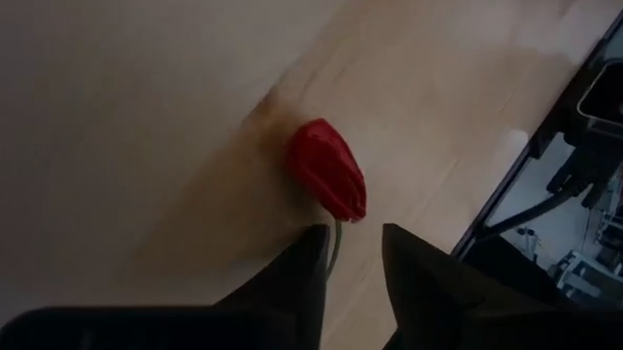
How far does the small red pepper @ (327, 171) lie from the point of view of this shot? In centimeters, please.
8.3cm
How far does point (53, 270) lie from the point of view of this shot? In centimeters, please.
6.2cm
How far does the thin green stem @ (336, 240) lie from the point of view of this shot? In centimeters, please.
10.4cm
